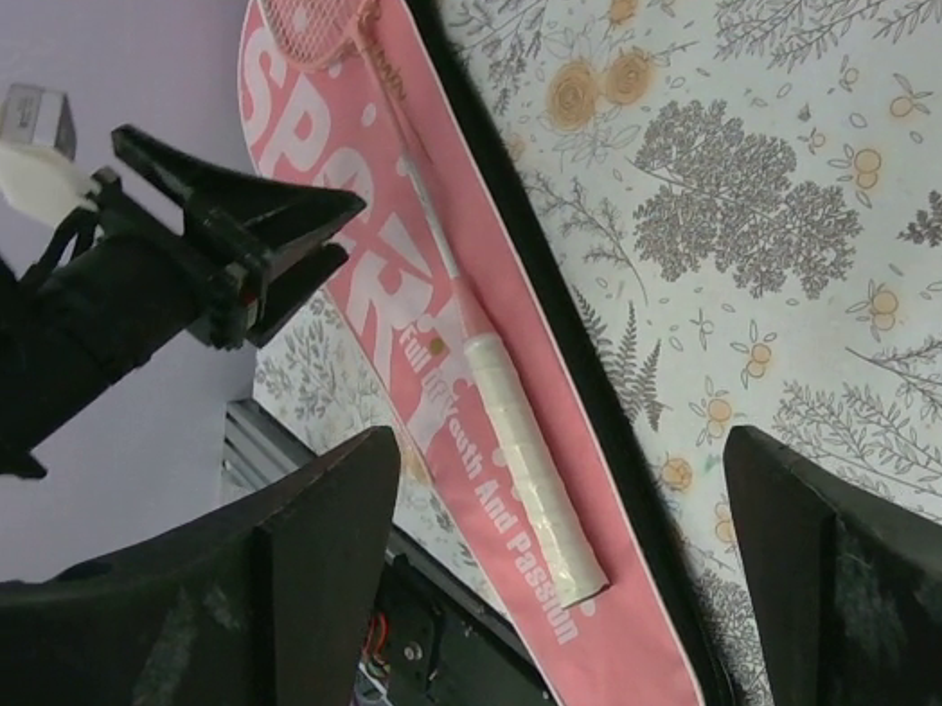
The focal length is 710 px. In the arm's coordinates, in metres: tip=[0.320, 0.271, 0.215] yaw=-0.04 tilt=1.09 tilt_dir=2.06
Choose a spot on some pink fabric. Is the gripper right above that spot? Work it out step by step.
Pink fabric: pixel (612, 660)
Going straight down, the gripper lands at: (897, 398)
Gap right in the image ≈ -0.148 m
Gap up in the image ≈ -0.149 m
Image right, in the arm's axes = (cos(yaw), sin(yaw)) = (cos(-0.04), sin(-0.04)) = (0.999, -0.040)
Image up, in the arm's axes = (-sin(yaw), cos(yaw)) = (0.040, 0.999)
Move = gap right × image right + gap up × image up = -0.148 × (0.999, -0.040) + (-0.149) × (0.040, 0.999) = (-0.154, -0.143) m
Goal = tip + move = (0.320, 0.271) + (-0.154, -0.143) = (0.166, 0.128) m
Distance to move = √((-0.154)² + (-0.143)²) = 0.210 m
Lined up (within 0.02 m)? 0.210 ≥ 0.02, so no
